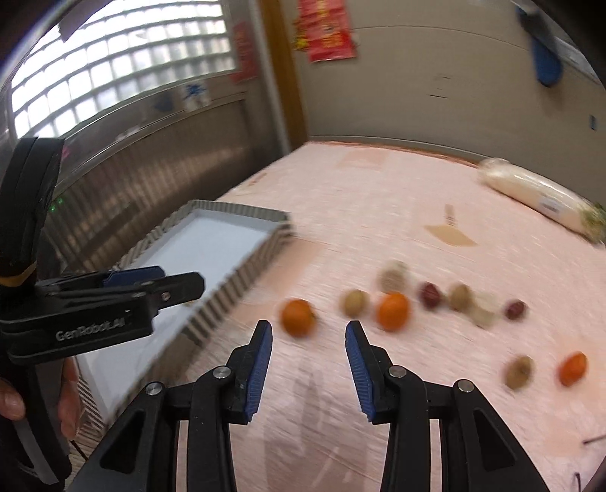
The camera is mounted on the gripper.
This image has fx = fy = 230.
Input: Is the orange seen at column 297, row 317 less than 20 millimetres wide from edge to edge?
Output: No
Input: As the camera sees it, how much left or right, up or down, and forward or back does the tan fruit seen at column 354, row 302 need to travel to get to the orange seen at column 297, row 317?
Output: 48 millimetres left, 10 millimetres down, 10 millimetres back
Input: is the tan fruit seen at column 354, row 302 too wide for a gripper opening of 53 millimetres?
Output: No
